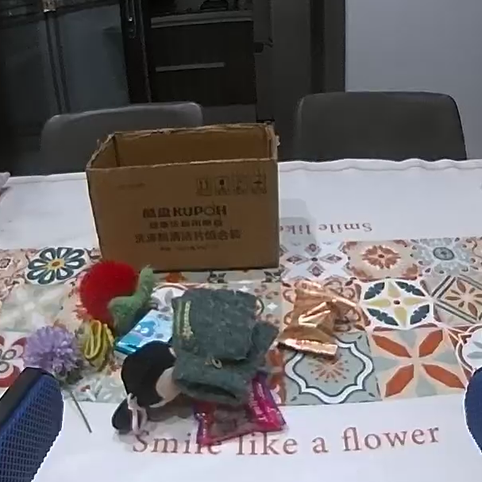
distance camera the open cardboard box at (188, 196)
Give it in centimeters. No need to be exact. 57 centimeters or so.
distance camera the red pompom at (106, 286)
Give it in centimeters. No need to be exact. 51 centimeters or so.
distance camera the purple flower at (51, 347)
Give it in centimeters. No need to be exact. 44 centimeters or so.
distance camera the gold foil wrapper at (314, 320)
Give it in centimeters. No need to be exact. 49 centimeters or so.
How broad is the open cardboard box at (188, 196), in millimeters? I'd say 229 millimeters.
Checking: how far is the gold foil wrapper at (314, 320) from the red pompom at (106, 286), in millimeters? Just about 224 millimeters.
